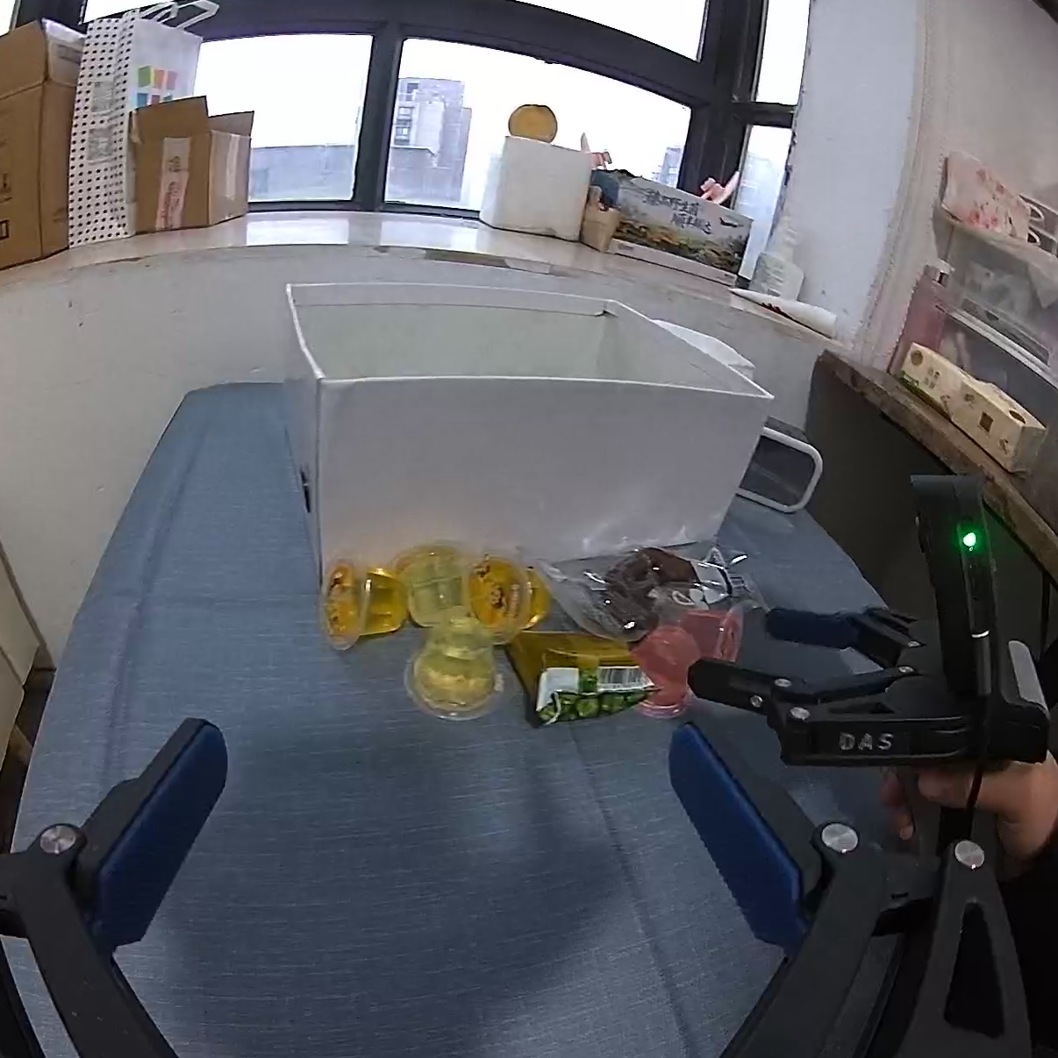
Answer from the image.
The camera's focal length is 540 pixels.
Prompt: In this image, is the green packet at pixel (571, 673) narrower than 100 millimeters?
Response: Yes

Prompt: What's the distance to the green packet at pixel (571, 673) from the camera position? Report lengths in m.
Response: Approximately 0.231 meters

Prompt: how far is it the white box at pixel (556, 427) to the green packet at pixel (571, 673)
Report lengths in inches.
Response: Approximately 4.6 inches

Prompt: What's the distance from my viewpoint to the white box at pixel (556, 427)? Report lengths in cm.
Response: Approximately 25.5 centimeters

